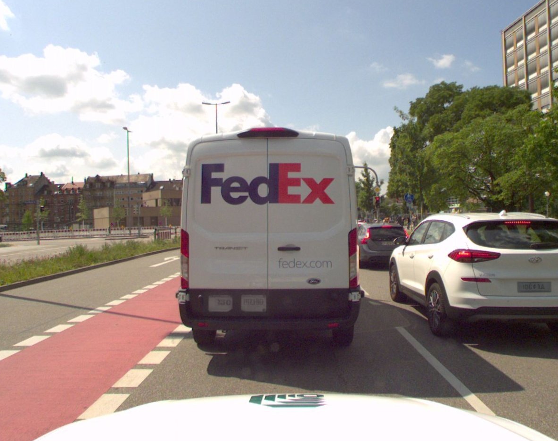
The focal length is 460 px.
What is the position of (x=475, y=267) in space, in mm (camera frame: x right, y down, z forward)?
(2373, 561, 5508)

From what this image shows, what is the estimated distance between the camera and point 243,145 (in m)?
5.02

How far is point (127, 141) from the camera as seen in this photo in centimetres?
5334

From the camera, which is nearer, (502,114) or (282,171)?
(282,171)

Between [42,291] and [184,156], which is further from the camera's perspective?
[42,291]

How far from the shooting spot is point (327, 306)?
483 centimetres

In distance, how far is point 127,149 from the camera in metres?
53.2

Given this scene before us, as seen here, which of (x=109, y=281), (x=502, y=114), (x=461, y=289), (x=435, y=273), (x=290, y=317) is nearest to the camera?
(x=290, y=317)

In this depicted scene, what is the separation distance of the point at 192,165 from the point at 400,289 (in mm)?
4880

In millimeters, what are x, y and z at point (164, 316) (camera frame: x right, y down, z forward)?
(-1877, 1548, 7495)

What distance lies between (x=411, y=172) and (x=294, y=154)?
1567 centimetres

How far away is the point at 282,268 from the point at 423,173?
15644 mm

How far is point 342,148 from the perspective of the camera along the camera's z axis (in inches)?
197

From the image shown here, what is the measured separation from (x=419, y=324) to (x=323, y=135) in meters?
3.41

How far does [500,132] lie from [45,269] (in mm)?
26583

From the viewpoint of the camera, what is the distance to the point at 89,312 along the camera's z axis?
797 cm

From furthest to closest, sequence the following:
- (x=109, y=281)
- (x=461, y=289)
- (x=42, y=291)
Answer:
(x=109, y=281) > (x=42, y=291) > (x=461, y=289)

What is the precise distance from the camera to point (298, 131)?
16.4 feet

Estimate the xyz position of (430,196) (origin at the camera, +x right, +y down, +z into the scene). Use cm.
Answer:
(1135, -180, 3424)

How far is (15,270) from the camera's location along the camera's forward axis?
1275 cm

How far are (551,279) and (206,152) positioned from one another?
4.33m

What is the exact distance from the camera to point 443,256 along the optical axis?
590 cm

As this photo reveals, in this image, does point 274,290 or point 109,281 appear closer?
point 274,290
